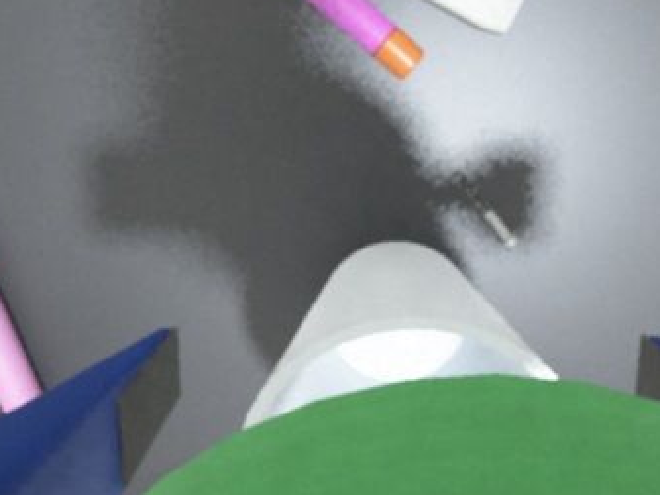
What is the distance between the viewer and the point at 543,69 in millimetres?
213

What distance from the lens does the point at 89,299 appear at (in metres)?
0.249

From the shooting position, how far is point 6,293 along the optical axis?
250mm

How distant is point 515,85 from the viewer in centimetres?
21.5

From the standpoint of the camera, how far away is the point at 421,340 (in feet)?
0.791

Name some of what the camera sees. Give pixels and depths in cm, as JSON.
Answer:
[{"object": "bolt", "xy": [486, 211], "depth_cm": 22.4}]

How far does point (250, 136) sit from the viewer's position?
0.744ft

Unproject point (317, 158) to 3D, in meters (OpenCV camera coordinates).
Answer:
(-0.004, -0.032, 0.227)

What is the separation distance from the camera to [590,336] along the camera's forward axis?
0.241 metres

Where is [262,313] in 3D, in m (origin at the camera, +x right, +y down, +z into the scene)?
(-0.025, 0.024, 0.246)

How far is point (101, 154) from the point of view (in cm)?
23.2
